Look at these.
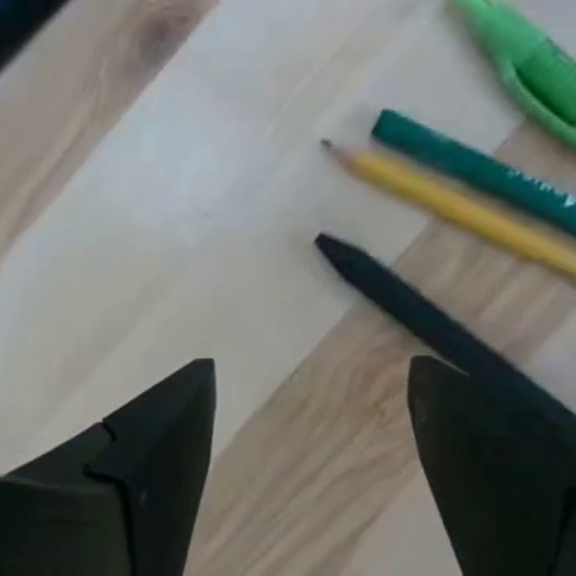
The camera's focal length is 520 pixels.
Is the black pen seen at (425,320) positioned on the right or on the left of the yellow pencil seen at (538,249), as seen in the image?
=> left
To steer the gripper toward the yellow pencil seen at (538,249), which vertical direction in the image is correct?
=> up
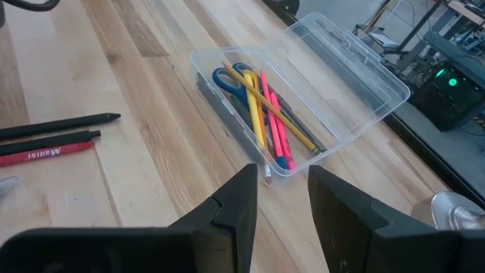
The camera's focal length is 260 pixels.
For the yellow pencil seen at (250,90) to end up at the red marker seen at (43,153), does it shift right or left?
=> left
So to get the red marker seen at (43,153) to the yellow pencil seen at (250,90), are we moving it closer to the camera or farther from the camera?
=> farther
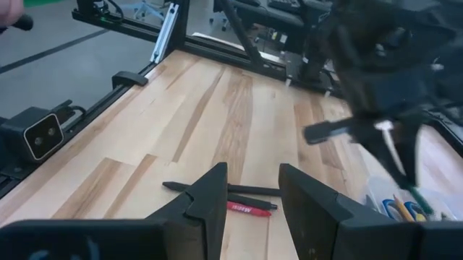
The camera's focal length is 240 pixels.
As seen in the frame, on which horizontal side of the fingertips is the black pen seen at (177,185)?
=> left
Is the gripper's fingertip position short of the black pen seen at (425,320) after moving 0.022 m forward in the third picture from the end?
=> Yes.
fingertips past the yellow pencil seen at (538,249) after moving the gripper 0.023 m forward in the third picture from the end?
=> No.
